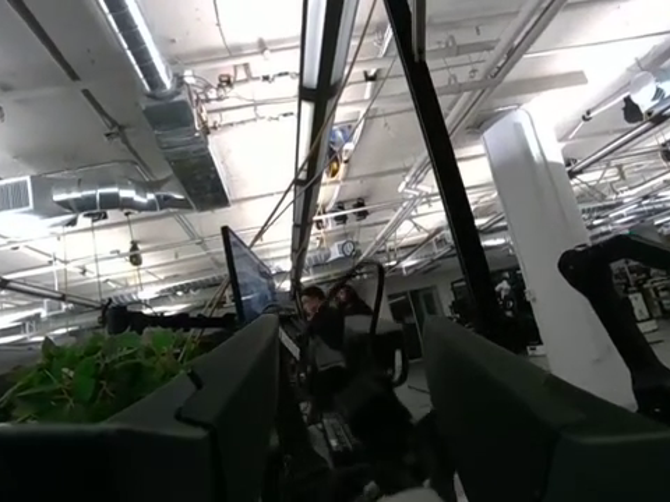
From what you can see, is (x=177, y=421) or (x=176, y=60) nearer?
(x=177, y=421)

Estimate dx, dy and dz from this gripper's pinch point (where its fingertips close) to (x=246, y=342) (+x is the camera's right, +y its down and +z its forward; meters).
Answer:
(-0.021, -0.003, -0.023)

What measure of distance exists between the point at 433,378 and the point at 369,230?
5.099 metres

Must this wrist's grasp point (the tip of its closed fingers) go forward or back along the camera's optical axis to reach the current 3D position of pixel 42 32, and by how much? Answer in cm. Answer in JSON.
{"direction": "forward", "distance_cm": 206.2}

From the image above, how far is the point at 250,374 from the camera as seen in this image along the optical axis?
75 millimetres

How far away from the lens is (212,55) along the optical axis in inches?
97.65

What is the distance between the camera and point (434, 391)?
0.097m

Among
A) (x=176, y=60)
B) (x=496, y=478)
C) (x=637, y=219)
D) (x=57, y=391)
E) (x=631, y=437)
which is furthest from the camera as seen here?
(x=637, y=219)

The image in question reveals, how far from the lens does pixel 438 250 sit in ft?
16.636

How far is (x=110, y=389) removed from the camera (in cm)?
55.8

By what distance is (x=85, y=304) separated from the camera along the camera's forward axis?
16.061 ft

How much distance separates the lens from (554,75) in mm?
3465

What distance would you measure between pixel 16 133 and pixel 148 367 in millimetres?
2913

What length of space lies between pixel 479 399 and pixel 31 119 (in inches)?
130.10

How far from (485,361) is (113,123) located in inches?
129.32

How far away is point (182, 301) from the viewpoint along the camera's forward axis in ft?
16.730

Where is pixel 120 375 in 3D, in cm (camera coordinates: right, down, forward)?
(-28.0, 16.3, 57.1)

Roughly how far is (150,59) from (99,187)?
134.9 centimetres

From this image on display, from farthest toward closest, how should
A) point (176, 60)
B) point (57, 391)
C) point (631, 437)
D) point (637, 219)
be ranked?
point (637, 219)
point (176, 60)
point (57, 391)
point (631, 437)

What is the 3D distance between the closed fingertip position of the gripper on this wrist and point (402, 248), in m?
5.097

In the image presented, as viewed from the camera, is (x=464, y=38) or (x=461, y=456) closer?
(x=461, y=456)

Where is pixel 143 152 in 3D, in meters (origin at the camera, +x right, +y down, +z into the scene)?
(-1.413, -0.724, 3.249)

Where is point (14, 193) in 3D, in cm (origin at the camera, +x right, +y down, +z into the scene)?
(-213.3, -38.7, 287.8)

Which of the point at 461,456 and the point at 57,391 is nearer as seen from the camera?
the point at 461,456

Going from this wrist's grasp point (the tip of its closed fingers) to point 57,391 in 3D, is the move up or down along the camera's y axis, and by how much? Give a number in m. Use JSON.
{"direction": "down", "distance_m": 0.153}

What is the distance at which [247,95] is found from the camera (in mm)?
2853

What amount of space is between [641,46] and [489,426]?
4301 millimetres
